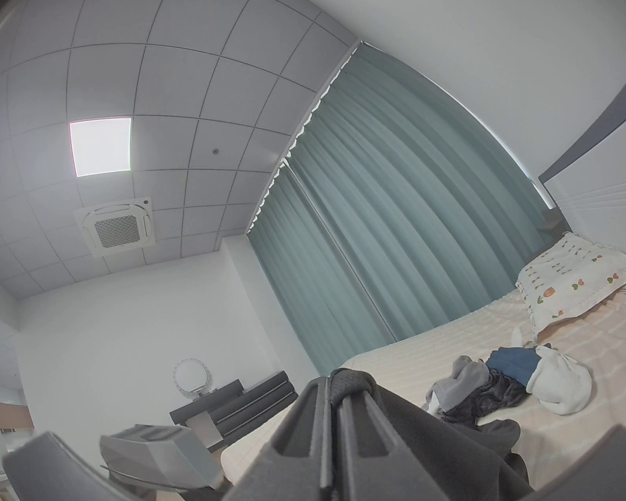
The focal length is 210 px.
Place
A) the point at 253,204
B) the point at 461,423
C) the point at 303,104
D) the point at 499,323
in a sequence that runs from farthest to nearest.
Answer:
the point at 253,204
the point at 303,104
the point at 499,323
the point at 461,423

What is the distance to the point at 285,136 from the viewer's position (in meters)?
2.366

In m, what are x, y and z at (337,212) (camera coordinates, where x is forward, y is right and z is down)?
(2.169, 0.258, -0.410)

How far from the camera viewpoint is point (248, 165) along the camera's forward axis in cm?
248.0

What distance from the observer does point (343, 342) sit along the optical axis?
2412mm

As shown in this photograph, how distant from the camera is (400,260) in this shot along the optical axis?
1742 mm

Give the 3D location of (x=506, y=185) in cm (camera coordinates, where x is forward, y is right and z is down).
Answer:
(105.3, 133.4, -49.1)

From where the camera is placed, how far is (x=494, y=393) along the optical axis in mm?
319

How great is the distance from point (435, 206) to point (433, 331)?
95.8 centimetres

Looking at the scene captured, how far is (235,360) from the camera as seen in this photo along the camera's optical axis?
9.008 ft

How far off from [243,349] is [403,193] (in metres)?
3.017

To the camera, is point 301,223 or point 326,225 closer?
point 326,225

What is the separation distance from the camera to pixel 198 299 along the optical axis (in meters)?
3.028

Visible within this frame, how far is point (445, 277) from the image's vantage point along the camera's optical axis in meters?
1.467

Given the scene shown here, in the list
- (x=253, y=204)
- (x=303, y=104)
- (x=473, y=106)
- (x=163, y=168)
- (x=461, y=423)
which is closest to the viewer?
(x=461, y=423)

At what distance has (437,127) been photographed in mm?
1325

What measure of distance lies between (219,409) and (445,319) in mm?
2739

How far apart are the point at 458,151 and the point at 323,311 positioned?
2.260 meters

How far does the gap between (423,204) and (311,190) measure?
1.307m

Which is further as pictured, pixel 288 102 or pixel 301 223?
pixel 301 223

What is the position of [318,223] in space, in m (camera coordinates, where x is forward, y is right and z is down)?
(2.397, 0.063, -0.310)

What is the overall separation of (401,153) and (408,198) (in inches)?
15.40

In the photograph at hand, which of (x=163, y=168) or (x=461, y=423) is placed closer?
(x=461, y=423)
